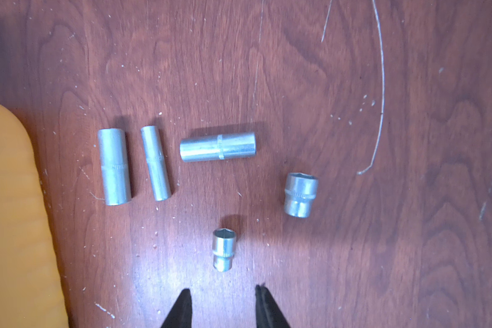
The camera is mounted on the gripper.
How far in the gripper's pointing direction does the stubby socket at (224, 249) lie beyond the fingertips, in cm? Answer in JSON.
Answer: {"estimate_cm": 3.7}
